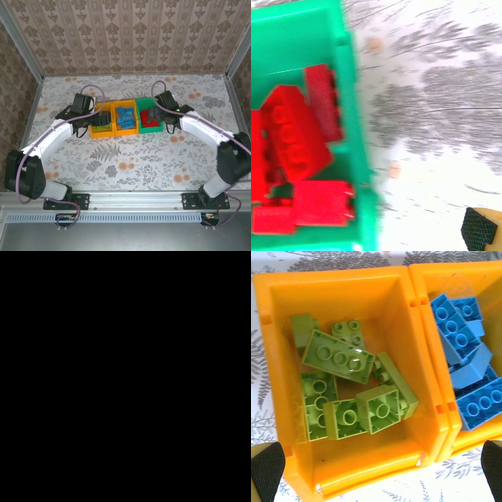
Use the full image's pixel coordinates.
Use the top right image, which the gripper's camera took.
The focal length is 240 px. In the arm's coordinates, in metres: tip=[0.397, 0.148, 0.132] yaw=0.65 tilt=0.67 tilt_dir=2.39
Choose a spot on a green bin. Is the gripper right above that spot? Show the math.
Green bin: at (347, 74)
Spot straight below the gripper: (353, 209)
Error right in the picture ≈ 0.000 m
Error up in the picture ≈ 0.077 m
Picture right, in the arm's axes = (cos(yaw), sin(yaw)) = (cos(0.65), sin(0.65)) = (0.796, 0.605)
Picture up, in the arm's axes = (-sin(yaw), cos(yaw)) = (-0.605, 0.796)
Move = error right · picture right + error up · picture up = 0.000 · (0.796, 0.605) + 0.077 · (-0.605, 0.796) = (-0.047, 0.061) m
New position = tip + move = (0.397, 0.148) + (-0.047, 0.061) = (0.350, 0.209) m
Length of the move = √((-0.047)² + 0.061²) = 0.077 m
Lined up (within 0.02 m)? 0.077 ≥ 0.02, so no
